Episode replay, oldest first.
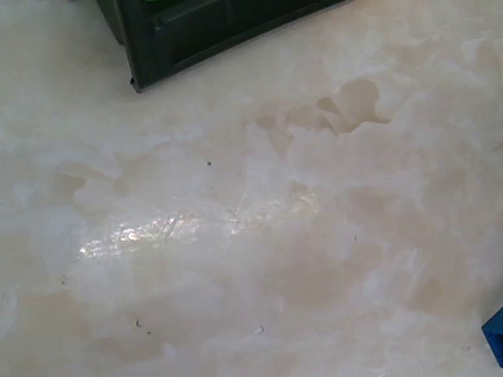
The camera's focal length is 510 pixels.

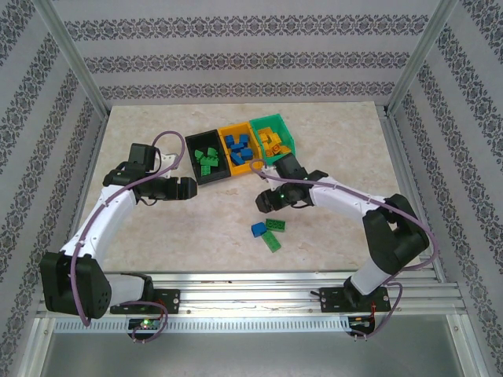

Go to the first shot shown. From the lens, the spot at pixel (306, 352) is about 25.1 cm away.
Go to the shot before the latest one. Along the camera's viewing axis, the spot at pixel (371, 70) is 28.0 cm out.
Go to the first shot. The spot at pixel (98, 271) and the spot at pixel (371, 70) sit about 17.7 cm from each other.
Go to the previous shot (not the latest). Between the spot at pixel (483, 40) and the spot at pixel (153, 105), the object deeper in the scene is the spot at pixel (483, 40).
